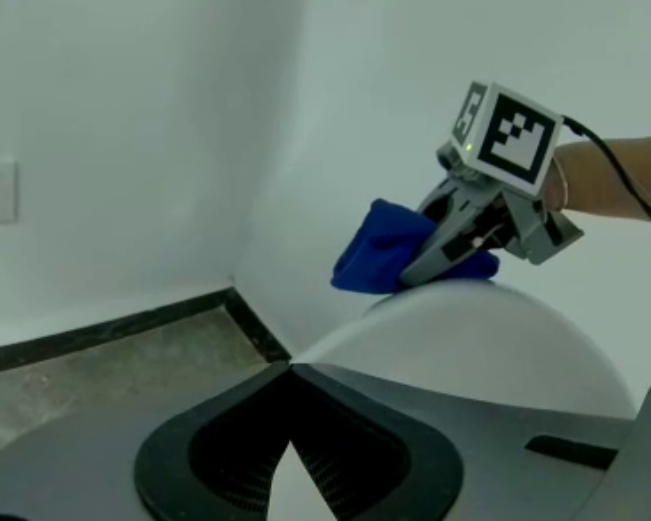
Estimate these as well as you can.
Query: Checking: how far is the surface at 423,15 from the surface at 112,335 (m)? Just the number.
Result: 1.004
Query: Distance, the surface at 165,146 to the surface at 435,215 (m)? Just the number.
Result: 0.407
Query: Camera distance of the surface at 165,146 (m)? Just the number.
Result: 0.360
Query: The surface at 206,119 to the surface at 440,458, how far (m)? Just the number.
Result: 0.496
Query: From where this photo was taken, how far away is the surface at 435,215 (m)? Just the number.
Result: 0.277
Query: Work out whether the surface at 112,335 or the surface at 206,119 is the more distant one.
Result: surface at 112,335
